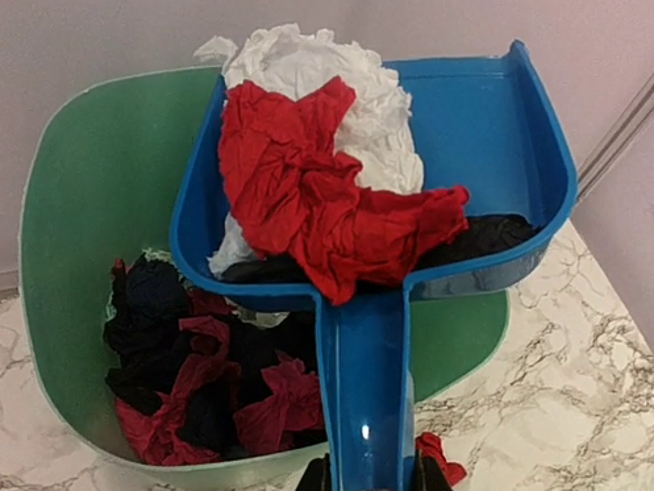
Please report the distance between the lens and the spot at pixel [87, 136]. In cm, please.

22.3

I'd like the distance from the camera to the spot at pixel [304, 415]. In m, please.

0.260

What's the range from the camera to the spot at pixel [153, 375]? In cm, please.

25.2

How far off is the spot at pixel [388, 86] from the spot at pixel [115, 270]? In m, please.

0.261

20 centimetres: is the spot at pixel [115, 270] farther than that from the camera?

yes

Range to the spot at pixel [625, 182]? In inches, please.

24.2

